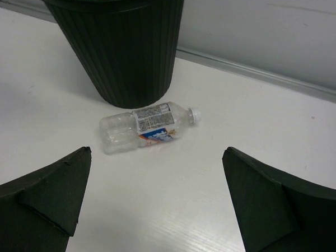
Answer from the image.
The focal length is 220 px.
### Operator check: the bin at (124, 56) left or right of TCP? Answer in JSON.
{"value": "left"}

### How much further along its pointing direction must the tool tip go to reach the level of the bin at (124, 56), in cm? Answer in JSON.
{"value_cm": 20.9}

